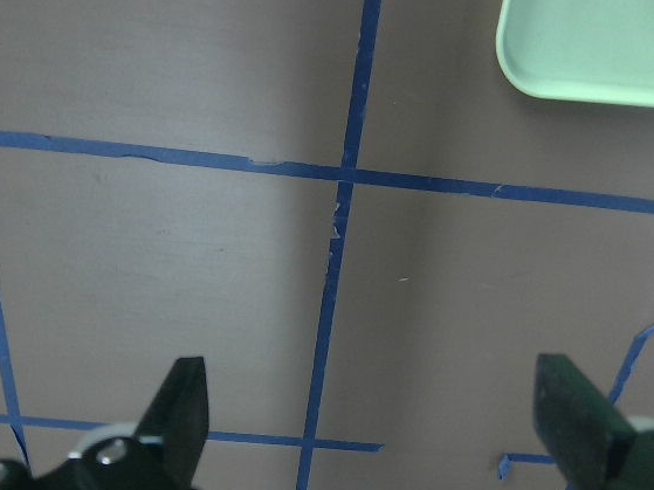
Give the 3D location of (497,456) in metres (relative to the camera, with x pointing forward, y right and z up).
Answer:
(0.470, 0.146, -0.181)

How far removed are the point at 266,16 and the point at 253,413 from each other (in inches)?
11.75

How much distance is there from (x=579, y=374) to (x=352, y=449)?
366 millimetres

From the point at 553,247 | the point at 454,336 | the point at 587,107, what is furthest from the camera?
the point at 454,336

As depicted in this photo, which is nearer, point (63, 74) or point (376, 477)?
point (63, 74)

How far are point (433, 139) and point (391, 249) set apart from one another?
0.081 metres

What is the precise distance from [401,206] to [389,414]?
0.184m

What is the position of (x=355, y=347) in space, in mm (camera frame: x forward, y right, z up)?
(415, 21, -78)

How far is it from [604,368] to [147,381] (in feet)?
1.166

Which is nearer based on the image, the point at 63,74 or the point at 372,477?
the point at 63,74

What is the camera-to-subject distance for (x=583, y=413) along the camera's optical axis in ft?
0.380

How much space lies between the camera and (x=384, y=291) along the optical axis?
393mm

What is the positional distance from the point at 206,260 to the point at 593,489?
0.304 meters

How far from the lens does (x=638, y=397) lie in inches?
17.37

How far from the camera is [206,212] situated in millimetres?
362

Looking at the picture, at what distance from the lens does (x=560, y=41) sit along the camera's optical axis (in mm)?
316

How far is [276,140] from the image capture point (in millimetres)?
342

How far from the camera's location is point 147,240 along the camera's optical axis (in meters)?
0.370

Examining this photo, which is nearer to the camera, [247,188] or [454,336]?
[247,188]

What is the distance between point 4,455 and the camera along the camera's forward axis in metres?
0.462

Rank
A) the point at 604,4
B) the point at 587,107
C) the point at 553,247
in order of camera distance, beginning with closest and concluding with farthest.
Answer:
the point at 604,4, the point at 587,107, the point at 553,247

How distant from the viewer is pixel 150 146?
13.47 inches

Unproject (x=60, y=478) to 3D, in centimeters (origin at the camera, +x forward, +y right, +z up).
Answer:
(10.0, -4.9, -4.3)
